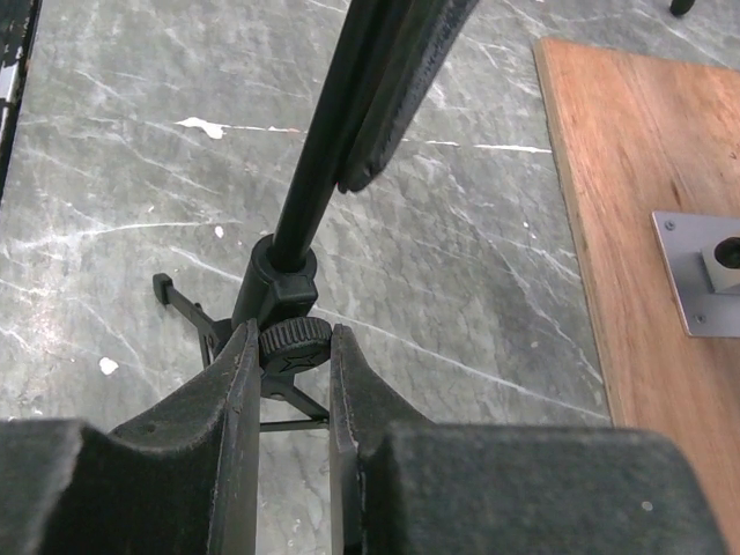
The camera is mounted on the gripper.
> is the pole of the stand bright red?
no, the pole is black.
> Estimate the straight-line distance from the gripper tips to the knurled knob at (296, 337). (Unit: centimeters)
2.0
> How far do I shift left or right to line up with the point at (732, 271), in centimeters? Positive means right.
+29.7
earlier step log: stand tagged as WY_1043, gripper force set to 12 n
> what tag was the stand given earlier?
the stand was tagged as WY_1043.
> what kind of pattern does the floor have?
it has a marble-like look with pale veins running across it.
> 32cm forward along the gripper axis — would that still leave it short of the point at (732, 271)? (yes/no)
No
> How far away from the fingertips is the board at (628, 174), in centimeters?
37.4
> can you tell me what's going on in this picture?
a dark two-fingered gripper is positioned around a ridged knob on a stand, with a marbled floor below and a wooden board with a metal plate off to the right.
